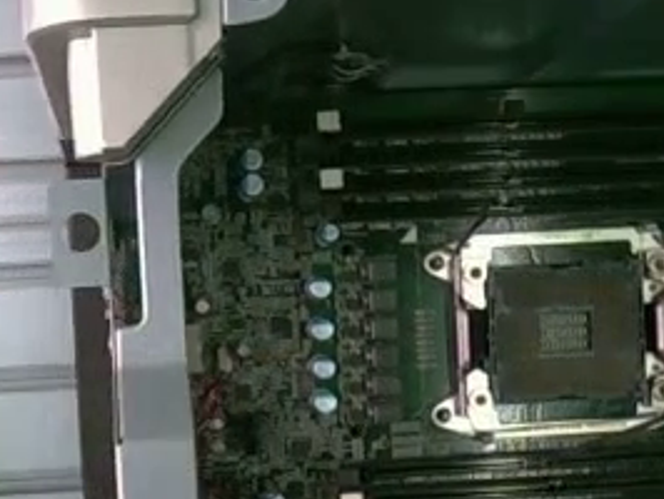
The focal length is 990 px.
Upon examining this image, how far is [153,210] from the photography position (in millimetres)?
224

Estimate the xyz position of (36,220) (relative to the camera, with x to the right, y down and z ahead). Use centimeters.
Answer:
(-11.2, -1.2, 36.6)

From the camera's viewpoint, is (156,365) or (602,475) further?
(602,475)

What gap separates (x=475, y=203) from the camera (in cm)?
37.9

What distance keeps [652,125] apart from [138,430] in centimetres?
25.8

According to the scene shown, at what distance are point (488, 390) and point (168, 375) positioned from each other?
0.598ft

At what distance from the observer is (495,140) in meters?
0.382

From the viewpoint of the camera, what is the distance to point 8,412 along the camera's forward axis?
35.7cm

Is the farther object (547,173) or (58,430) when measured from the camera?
(547,173)

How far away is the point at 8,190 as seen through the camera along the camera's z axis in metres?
0.365

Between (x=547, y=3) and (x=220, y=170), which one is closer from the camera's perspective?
(x=547, y=3)

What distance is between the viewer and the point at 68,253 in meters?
0.220

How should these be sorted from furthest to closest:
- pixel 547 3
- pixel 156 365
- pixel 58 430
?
1. pixel 58 430
2. pixel 547 3
3. pixel 156 365

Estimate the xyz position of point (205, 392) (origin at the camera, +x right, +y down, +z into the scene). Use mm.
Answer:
(-46, 52, 353)

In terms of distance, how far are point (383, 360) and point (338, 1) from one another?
14.7 centimetres

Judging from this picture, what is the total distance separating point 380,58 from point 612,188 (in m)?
0.109

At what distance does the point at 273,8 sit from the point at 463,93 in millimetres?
171

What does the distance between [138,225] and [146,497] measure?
0.062 metres

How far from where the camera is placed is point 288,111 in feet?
1.207

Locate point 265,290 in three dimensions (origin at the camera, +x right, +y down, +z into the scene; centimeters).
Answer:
(-2.5, 1.5, 36.2)

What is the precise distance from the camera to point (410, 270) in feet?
1.224

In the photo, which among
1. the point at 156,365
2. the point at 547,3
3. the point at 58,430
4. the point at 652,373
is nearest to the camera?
the point at 156,365

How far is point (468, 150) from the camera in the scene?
14.95 inches
